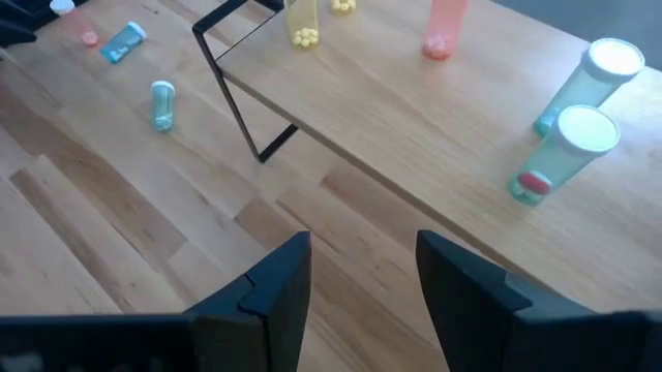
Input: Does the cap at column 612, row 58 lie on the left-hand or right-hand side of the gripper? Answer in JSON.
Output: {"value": "right"}
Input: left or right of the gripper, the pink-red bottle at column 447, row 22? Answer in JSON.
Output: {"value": "right"}
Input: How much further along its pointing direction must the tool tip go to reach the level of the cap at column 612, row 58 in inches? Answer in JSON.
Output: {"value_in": 3.4}
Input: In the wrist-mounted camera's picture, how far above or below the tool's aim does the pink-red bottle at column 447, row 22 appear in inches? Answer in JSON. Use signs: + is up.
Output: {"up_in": 3.2}
